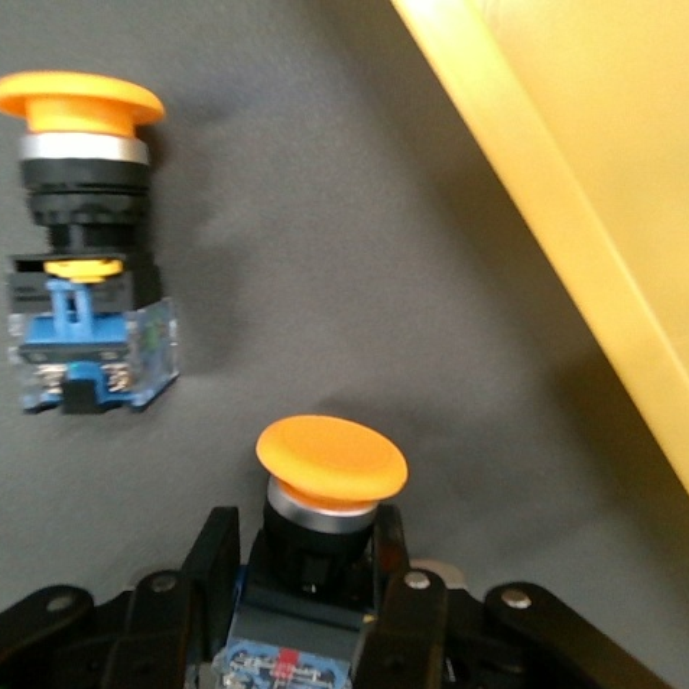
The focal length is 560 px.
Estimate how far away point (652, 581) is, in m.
0.180
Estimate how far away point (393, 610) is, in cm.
10.8
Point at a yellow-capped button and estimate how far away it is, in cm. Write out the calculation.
Position in the image: (57, 101)
Opposite edges: (73, 131), (76, 73)
Size in pixels = √((76 - 73)² + (131 - 73)²) = 58 px
Physical size ≈ 1.2 cm
Depth = focal length × physical size / size in pixels = 560 × 1.2 / 58 = 11.6 cm
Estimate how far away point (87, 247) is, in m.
0.131
